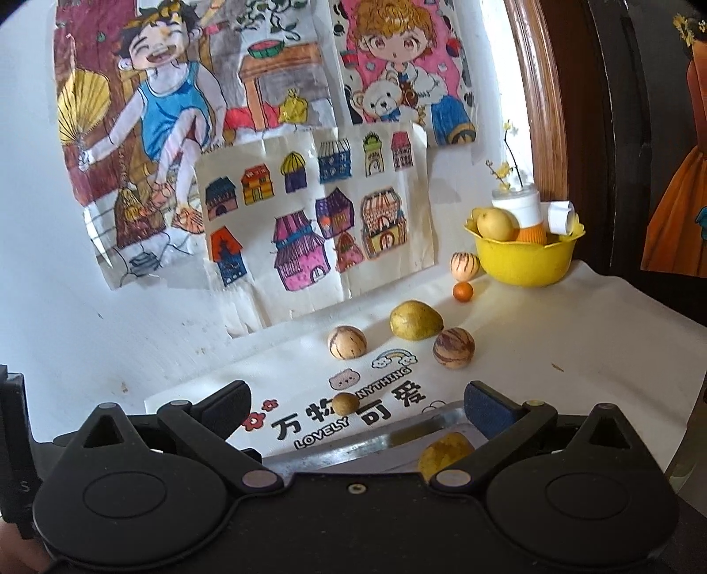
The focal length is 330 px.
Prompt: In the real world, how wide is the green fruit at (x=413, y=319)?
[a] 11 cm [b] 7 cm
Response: b

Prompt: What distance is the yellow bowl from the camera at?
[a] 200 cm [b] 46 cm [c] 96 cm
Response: b

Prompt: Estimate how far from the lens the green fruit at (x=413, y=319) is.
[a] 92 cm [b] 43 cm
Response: b

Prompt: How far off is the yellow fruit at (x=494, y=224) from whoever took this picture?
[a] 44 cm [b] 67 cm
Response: a

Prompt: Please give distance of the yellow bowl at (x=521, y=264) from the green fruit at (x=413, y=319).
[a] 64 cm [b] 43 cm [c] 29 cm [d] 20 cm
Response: d

